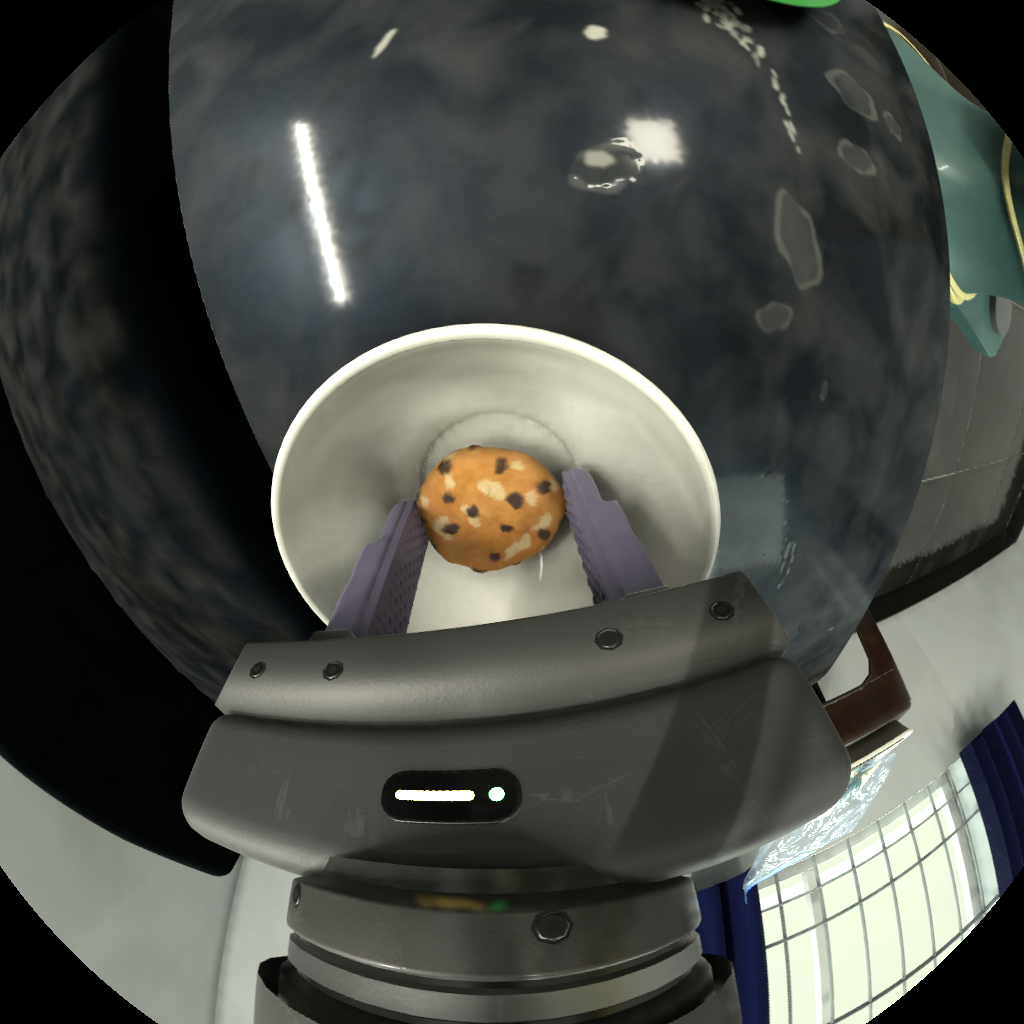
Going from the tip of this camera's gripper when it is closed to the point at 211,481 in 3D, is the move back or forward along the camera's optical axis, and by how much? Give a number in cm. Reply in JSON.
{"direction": "forward", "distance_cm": 10.1}

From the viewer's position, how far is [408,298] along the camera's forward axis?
0.421ft

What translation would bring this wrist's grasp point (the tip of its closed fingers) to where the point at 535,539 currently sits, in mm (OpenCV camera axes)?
(18, 14, 2)

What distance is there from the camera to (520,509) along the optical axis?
5.72 inches

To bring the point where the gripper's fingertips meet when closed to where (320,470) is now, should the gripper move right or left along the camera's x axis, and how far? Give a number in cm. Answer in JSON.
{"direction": "left", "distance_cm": 5.9}

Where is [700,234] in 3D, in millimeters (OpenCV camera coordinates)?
(75, -110, 107)

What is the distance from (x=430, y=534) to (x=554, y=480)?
0.055 meters

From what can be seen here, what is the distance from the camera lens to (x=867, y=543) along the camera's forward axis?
19.0cm

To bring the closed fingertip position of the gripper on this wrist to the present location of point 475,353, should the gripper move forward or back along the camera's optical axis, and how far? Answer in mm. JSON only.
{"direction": "back", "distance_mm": 50}

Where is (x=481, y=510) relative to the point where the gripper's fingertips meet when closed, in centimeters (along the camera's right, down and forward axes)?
(-0.4, 0.2, -0.7)

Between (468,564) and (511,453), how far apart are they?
2.13 inches

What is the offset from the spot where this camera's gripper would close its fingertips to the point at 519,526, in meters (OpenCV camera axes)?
(0.011, 0.008, -0.004)

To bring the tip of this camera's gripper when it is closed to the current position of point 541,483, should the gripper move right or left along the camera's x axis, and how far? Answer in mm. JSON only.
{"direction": "right", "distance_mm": 19}

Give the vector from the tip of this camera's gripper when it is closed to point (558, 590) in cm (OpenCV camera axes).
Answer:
(3.0, 4.0, 2.3)

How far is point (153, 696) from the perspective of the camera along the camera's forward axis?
1.261 ft

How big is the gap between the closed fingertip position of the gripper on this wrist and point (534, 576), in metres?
0.048

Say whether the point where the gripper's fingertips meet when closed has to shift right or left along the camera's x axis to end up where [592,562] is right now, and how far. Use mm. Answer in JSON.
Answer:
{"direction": "right", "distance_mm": 30}

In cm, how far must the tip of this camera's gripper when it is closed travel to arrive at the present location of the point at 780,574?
20.1

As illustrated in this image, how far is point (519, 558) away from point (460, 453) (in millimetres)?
54

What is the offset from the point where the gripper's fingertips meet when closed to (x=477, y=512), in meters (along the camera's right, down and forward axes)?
(-0.005, 0.002, -0.007)
